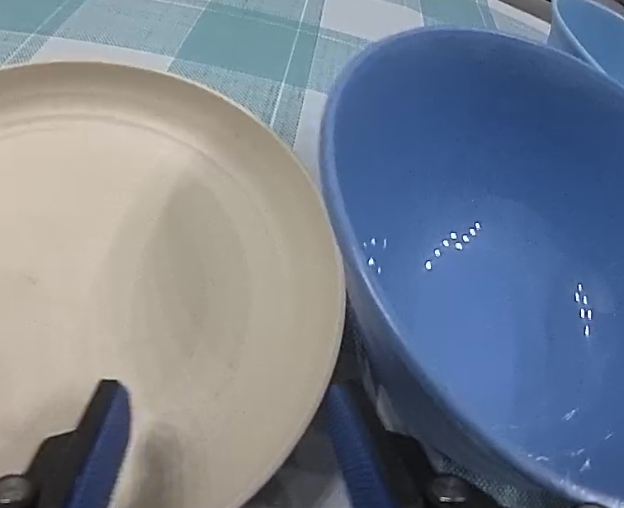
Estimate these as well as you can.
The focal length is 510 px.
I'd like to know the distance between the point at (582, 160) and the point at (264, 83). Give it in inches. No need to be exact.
Looks like 6 in.

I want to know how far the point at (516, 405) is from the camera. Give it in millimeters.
It's roughly 169 mm from the lens.

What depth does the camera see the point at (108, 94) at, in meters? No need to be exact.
It's 0.19 m away.

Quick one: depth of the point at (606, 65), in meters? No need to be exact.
Roughly 0.28 m from the viewpoint.

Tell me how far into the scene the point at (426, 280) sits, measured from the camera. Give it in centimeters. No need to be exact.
18 cm from the camera.

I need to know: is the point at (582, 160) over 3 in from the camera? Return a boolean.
true

